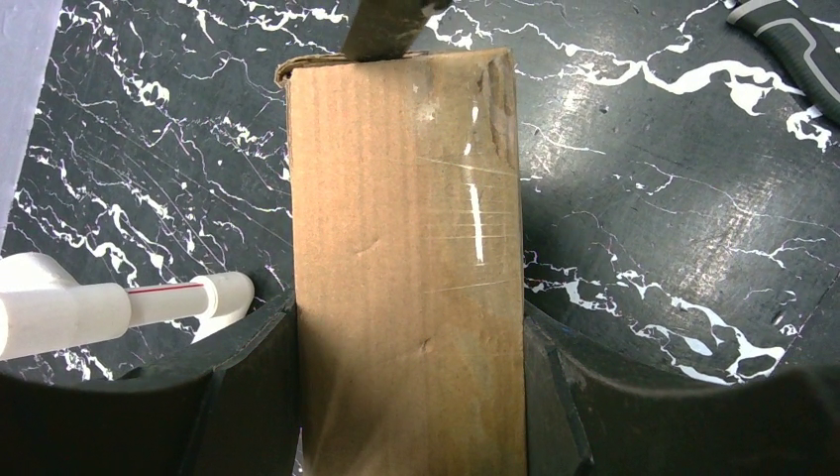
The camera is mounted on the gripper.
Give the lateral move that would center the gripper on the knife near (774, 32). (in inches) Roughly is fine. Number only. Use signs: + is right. 7
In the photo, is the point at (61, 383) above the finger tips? no
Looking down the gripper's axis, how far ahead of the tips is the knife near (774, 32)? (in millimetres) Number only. 138
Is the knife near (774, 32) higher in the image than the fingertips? yes
